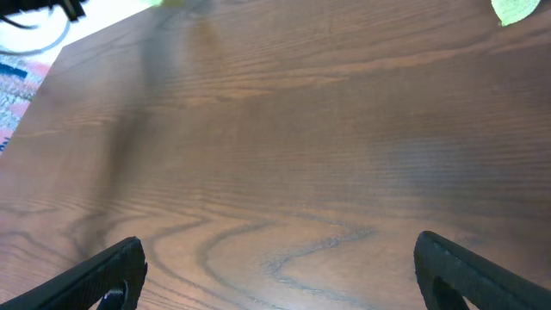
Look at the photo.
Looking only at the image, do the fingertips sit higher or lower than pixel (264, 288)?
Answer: Higher
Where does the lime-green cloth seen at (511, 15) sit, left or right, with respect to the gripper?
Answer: Right
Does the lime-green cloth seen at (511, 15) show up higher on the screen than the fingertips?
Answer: Yes
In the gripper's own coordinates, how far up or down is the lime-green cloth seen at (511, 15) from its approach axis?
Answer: Up 8.1 centimetres
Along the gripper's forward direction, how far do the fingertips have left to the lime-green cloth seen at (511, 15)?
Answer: Around 23.1 centimetres
